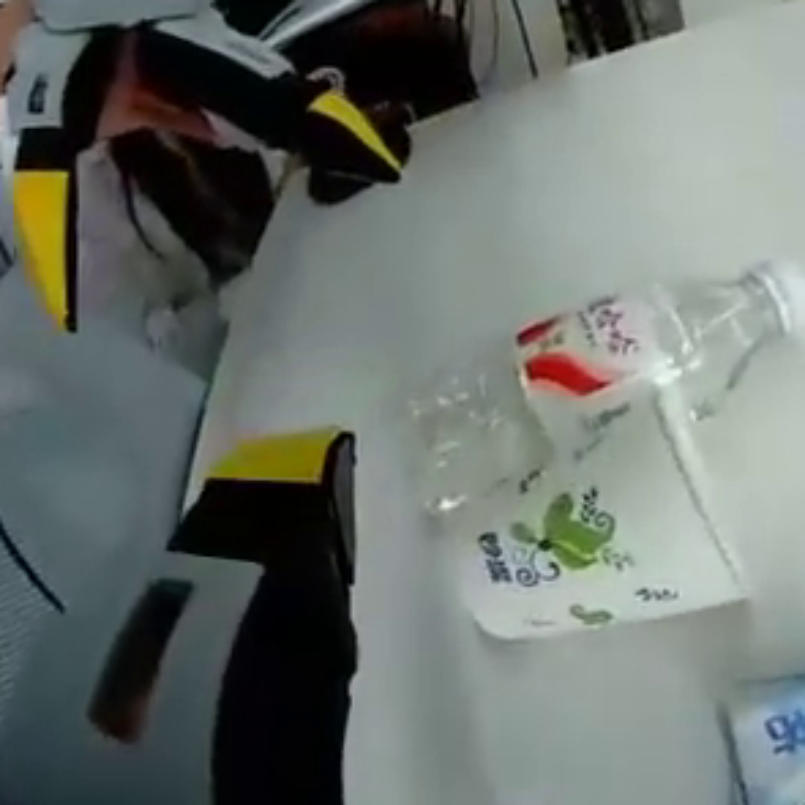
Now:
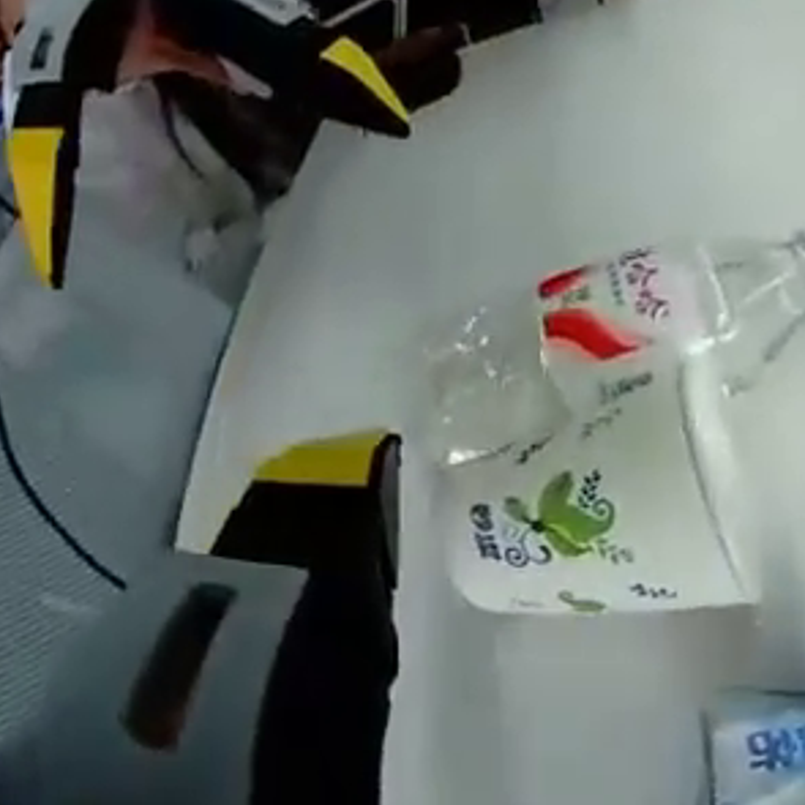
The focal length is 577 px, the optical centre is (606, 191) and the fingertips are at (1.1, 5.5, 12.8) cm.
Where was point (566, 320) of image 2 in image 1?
[545, 363]
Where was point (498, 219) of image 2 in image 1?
[463, 280]
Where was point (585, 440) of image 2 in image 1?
[578, 464]
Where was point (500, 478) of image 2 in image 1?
[503, 507]
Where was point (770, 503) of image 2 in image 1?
[748, 510]
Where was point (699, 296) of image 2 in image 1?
[661, 332]
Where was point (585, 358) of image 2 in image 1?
[566, 396]
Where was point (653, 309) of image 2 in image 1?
[624, 347]
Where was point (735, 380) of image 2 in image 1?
[701, 406]
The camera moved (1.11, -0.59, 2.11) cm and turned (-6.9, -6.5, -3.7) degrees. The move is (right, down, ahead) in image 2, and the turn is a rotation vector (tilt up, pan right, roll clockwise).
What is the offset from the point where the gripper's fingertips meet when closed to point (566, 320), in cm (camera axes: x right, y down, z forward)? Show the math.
In image 1: (545, 363)
Lens distortion: small
Without the rotation = (545, 363) rotated by (6.9, 6.5, 3.7) degrees = (603, 287)
Disparity in x = 603 - 566 = 37 px
Pixels from centre = 603 - 606 = -3 px
Depth = (focal length * move right - pixels from centre * move ahead) / disparity = (577 * 1.11 - (-3) * 2.11) / 37 = (640.47 - (-6.33)) / 37 = 646.8 / 37 = 17.5 cm
Right of the camera = (x - centre x) * depth / focal length = (566 - 606) * 17.5 / 577 = -1.2 cm
Down from the camera = (y - centre y) * depth / focal length = (320 - 191) * 17.5 / 577 = 3.9 cm
Offset = (right, down, depth) - fingertips = (-1.2, 3.9, 17.5) - (1.1, 5.5, 12.8) = (-2.3, -1.6, 4.7) cm
Between the fingers? no
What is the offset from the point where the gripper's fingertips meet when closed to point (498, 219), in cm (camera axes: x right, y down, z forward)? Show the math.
In image 1: (463, 280)
Lens distortion: too large to triangulate
Depth ≈ 31.7 cm
Right of the camera = (x - centre x) * depth / focal length = (498 - 606) * 31.7 / 577 = -5.9 cm
Down from the camera = (y - centre y) * depth / focal length = (219 - 191) * 31.7 / 577 = 1.5 cm
Offset = (right, down, depth) - fingertips = (-5.9, 1.5, 31.7) - (1.1, 5.5, 12.8) = (-7.0, -4.0, 18.9) cm
Between the fingers? no
